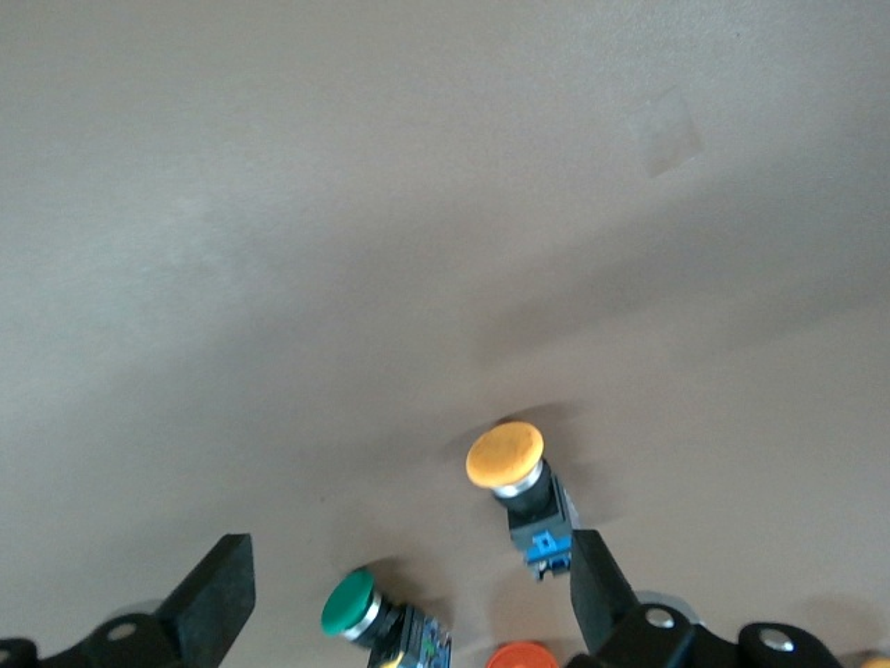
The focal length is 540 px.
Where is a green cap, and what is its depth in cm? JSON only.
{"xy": [348, 604], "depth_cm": 29.9}
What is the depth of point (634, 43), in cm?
21.2
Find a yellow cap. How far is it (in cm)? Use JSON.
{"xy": [508, 451], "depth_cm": 25.2}
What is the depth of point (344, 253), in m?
0.250
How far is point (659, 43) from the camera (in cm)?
21.1
